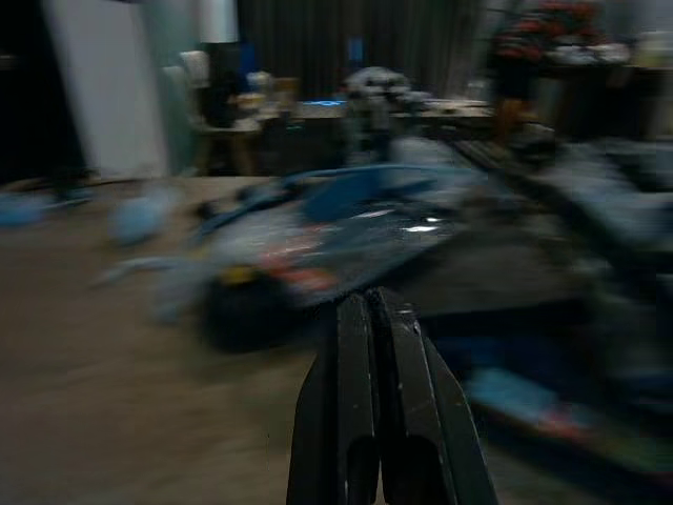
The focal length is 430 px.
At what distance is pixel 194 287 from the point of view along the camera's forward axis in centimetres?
33.7

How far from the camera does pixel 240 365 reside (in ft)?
0.96

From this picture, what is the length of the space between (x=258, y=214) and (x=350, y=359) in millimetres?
342

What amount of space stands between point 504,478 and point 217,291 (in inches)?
8.30

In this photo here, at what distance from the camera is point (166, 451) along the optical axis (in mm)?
235

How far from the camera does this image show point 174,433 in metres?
0.24

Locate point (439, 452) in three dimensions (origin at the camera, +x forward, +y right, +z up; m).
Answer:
(0.063, 0.014, -0.030)

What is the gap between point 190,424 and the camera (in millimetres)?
252

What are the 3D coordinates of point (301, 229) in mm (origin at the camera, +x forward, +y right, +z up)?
(348, -34, 16)

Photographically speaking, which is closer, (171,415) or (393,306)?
(393,306)

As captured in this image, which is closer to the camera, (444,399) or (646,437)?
(444,399)

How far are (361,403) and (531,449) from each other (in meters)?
0.21

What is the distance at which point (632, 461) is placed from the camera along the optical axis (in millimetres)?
210

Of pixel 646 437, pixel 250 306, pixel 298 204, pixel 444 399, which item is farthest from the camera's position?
pixel 298 204

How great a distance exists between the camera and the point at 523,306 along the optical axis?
10.12 inches

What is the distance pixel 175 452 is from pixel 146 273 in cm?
21.2

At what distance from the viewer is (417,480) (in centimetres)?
6.7

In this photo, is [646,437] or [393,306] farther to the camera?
[646,437]

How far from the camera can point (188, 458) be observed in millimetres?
231

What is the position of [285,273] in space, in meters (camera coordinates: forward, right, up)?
(0.296, -0.040, -0.016)

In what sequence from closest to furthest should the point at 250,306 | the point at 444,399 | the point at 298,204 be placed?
1. the point at 444,399
2. the point at 250,306
3. the point at 298,204

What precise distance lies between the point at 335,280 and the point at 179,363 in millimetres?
124

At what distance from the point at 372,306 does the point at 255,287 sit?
0.22 m
